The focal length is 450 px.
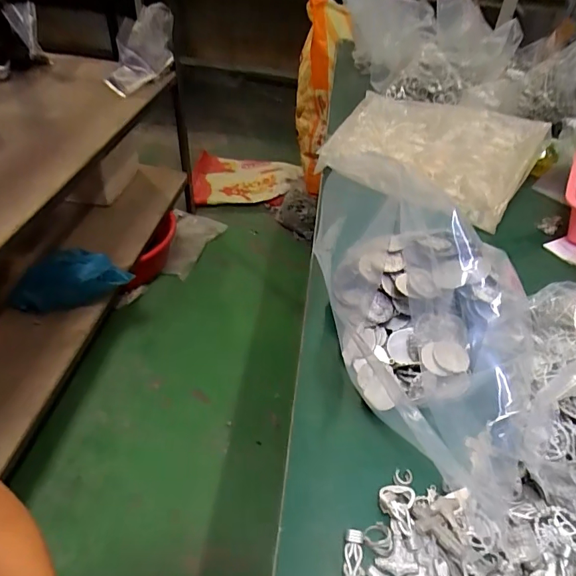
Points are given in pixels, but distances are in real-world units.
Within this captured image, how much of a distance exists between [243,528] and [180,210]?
118.2cm

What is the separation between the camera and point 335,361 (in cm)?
50.7

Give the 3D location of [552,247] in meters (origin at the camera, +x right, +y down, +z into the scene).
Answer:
(0.406, -0.063, 0.688)

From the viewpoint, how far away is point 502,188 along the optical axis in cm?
70.0

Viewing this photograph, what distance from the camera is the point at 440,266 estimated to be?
49.3 centimetres

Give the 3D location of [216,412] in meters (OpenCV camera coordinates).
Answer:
(-0.198, 0.342, 1.233)

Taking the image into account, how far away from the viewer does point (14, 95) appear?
4.059 feet

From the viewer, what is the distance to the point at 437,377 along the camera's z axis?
45.7 cm

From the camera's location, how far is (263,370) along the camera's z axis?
130.4cm

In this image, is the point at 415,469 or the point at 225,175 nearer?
the point at 415,469

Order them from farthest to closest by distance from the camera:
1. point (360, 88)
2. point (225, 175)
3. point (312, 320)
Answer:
point (225, 175) → point (360, 88) → point (312, 320)

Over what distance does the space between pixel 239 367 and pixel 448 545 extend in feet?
3.335

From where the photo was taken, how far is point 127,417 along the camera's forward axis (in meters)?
1.227

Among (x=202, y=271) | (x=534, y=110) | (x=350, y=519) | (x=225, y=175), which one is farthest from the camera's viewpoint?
(x=225, y=175)

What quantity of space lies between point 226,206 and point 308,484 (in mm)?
1549

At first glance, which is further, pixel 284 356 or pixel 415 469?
pixel 284 356

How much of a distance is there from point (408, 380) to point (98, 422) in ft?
3.426

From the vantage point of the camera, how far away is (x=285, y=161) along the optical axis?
2.034 metres

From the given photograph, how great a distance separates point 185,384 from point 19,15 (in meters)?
1.187

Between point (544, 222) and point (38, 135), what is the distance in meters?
1.094

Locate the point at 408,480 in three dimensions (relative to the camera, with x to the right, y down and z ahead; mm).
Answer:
(107, 171, 397)

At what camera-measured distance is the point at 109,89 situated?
4.281 ft

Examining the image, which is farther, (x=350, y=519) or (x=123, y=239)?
(x=123, y=239)
